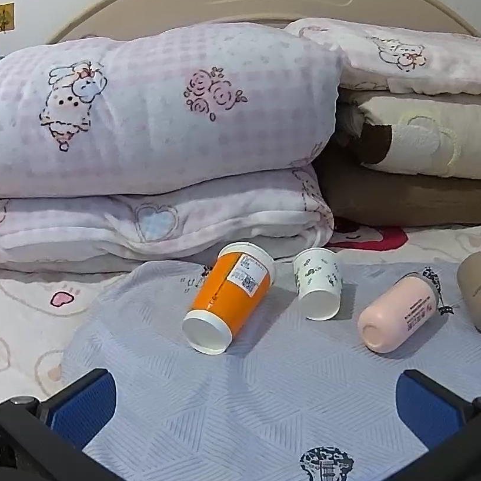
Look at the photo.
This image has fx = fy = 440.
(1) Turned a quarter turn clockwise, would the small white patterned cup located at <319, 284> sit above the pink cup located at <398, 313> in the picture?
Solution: Yes.
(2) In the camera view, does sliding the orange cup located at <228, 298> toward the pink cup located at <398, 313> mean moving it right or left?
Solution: Right.
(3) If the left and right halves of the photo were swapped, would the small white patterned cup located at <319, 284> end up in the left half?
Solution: Yes.
